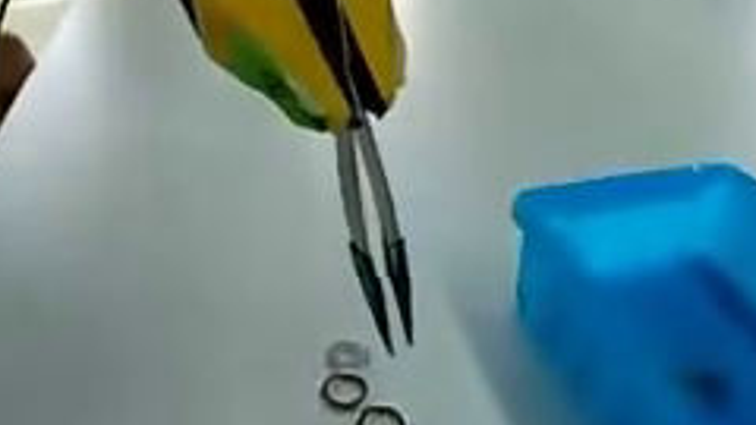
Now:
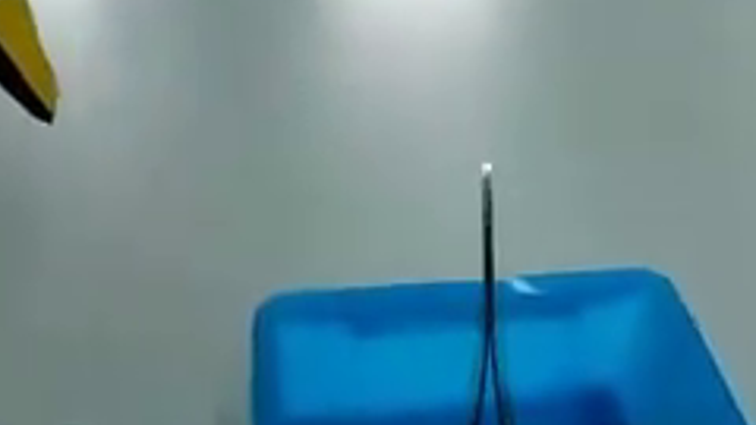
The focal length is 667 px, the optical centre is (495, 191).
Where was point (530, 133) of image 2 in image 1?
[579, 117]
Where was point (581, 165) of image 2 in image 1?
[623, 134]
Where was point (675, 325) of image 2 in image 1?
[751, 191]
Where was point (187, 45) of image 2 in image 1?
hidden
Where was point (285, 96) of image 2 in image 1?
hidden
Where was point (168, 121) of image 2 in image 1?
[293, 130]
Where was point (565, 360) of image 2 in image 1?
[680, 234]
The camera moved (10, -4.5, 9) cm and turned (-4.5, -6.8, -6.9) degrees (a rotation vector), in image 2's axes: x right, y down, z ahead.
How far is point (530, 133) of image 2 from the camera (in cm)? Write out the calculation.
Same point in image 1: (579, 117)
Lens distortion: small
Without the rotation = (579, 117) rotated by (4.5, 6.8, 6.9) degrees = (674, 77)
Shift in x = 674 − 530 = 144 px
Pixels from centre = 674 − 495 = 179 px
Depth = (focal length × move right − pixels from centre × move ahead) ÷ shift = (667 × 10 − 179 × 9) ÷ 144 = (6670 − 1611) ÷ 144 = 5059 ÷ 144 = 35.1 cm
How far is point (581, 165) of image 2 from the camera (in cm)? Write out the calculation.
Same point in image 1: (623, 134)
Lens distortion: small
Without the rotation = (623, 134) rotated by (4.5, 6.8, 6.9) degrees = (718, 100)
Shift in x = 718 − 581 = 137 px
Pixels from centre = 718 − 495 = 223 px
Depth = (focal length × move right − pixels from centre × move ahead) ÷ shift = (667 × 10 − 223 × 9) ÷ 137 = (6670 − 2007) ÷ 137 = 4663 ÷ 137 = 34.0 cm
